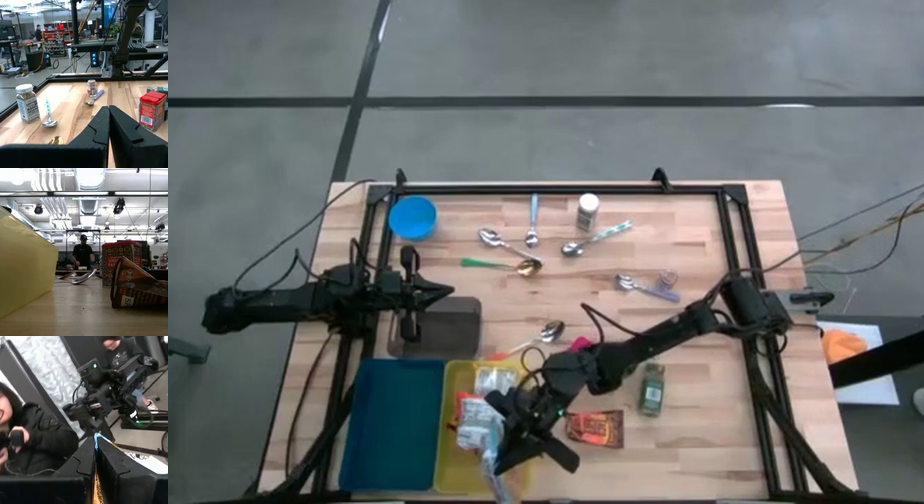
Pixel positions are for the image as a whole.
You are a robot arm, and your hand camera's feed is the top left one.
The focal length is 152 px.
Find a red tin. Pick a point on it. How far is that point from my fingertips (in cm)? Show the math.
Where the fingertips would meet: at (108, 111), depth ≈ 11.0 cm
Red tin: at (152, 109), depth ≈ 35.3 cm
Ahead = object depth - fingertip depth = 35.3 - 11.0 = 24.3 cm
Right of the fingertips ≈ 12.6 cm
Down from the fingertips ≈ 3.8 cm
Total distance = √(ahead² + right² + down²) = √(24.3² + 12.6² + 3.8²) = 27.6 cm
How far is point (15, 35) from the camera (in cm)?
415.6
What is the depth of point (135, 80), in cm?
74.5
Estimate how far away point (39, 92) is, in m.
0.682
